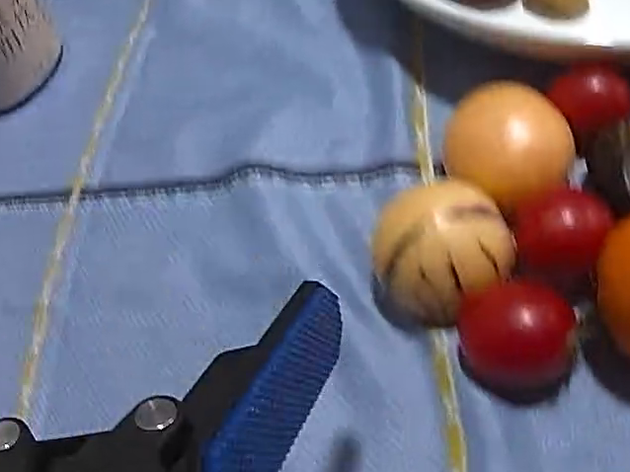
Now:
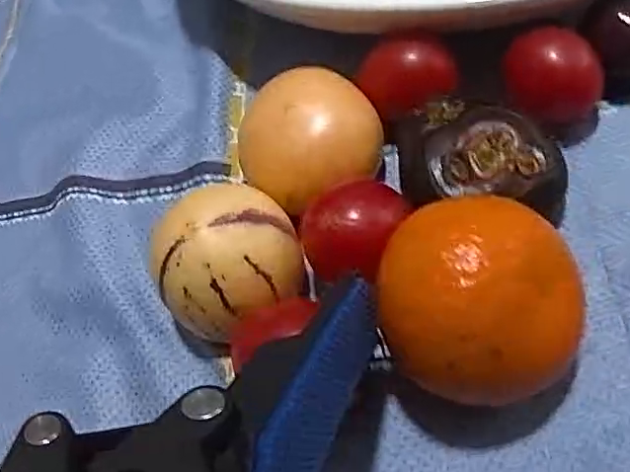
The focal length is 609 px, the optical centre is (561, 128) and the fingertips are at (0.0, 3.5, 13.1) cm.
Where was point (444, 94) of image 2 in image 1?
[628, 120]
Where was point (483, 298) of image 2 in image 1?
out of view
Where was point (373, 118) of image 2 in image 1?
[568, 134]
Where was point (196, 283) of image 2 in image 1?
[433, 266]
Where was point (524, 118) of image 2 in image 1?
out of view
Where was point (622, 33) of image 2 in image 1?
out of view
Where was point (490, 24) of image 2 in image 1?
out of view
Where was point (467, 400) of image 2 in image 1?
out of view
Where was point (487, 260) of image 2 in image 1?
out of view
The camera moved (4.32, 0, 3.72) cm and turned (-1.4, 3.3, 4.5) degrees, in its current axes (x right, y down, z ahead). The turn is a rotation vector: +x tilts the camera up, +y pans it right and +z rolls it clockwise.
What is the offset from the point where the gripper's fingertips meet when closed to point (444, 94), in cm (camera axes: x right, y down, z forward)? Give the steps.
Same point in image 1: (628, 120)
Lens distortion: small
Corrected for the turn = (628, 120) rotated by (1.4, -3.3, -4.5) degrees = (591, 101)
Shift in x = 591 − 444 = 147 px
Pixels from centre = 591 − 561 = 30 px
Depth = (focal length × move right − pixels from centre × move ahead) ÷ shift = (609 × 4.32 − 30 × 3.72) ÷ 147 = (2630.88 − 111.6) ÷ 147 = 2519.28 ÷ 147 = 17.1 cm
Right of the camera = (x − centre x) × depth ÷ focal length = (444 − 561) × 17.1 ÷ 609 = -3.3 cm
Down from the camera = (y − centre y) × depth ÷ focal length = (94 − 128) × 17.1 ÷ 609 = -1.0 cm
Offset = (right, down, depth) − fingertips = (-3.3, -1.0, 17.1) − (0.0, 3.5, 13.1) = (-3.3, -4.5, 4.0) cm
Would closing now pinch that exact spot? no
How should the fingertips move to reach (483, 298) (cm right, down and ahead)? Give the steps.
Same point in image 1: out of view, so can't triangulate
Depth by eye ≈ 10.8 cm
Right of the camera = (x − centre x) × depth ÷ focal length = (483 − 561) × 10.8 ÷ 609 = -1.4 cm
Down from the camera = (y − centre y) × depth ÷ focal length = (298 − 128) × 10.8 ÷ 609 = 3.0 cm
Offset = (right, down, depth) − fingertips = (-1.4, 3.0, 10.8) − (0.0, 3.5, 13.1) = (-1.4, -0.5, -2.3) cm
Would closing now pinch that exact spot? yes
